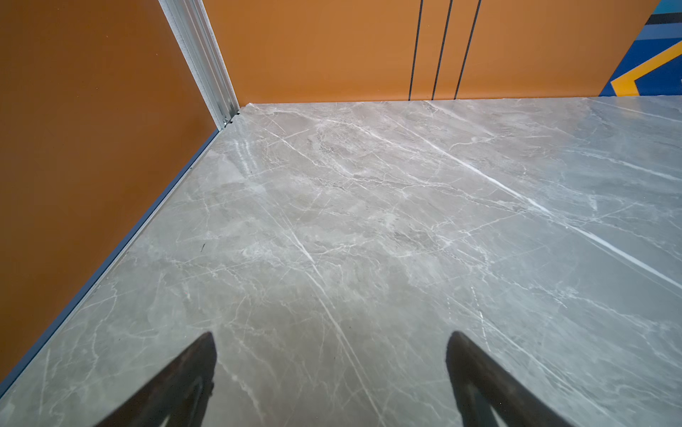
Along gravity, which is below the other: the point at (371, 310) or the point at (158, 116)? point at (371, 310)
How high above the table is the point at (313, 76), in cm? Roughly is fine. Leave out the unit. 3
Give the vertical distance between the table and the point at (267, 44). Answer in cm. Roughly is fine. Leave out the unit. 8
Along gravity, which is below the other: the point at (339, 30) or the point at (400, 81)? point at (400, 81)
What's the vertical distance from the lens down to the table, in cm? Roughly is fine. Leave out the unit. 17
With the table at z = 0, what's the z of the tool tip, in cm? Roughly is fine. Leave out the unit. 7
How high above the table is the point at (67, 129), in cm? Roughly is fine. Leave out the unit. 8
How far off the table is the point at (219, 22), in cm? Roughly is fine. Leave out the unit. 11
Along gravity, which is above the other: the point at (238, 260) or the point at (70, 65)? point at (70, 65)
